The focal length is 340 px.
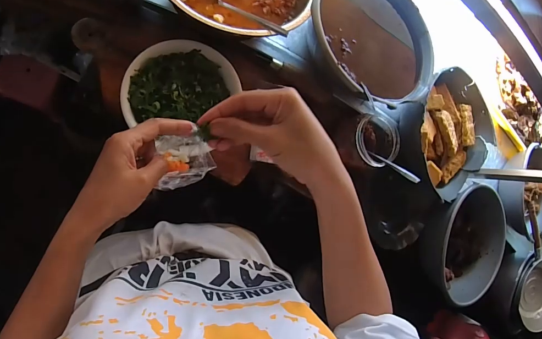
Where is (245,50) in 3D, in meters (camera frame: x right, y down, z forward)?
(-0.033, -0.185, 0.509)

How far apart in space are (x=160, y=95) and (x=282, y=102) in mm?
192

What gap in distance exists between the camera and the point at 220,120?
0.305 meters

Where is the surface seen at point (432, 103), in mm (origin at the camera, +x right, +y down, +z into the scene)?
(298, -122, 556)

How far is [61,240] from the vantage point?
254 millimetres

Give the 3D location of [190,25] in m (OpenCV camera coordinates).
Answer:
(-0.117, -0.234, 0.502)

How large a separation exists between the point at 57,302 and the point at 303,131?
10.58 inches

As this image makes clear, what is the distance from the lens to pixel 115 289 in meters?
0.240

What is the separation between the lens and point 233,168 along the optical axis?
494mm

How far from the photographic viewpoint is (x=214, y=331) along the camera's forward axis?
0.710 ft

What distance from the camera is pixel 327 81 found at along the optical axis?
0.535m

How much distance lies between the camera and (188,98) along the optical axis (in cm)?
44.1

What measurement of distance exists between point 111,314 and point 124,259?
7.07 inches

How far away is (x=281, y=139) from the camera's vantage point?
29.7cm

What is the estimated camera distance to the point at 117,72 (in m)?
0.445
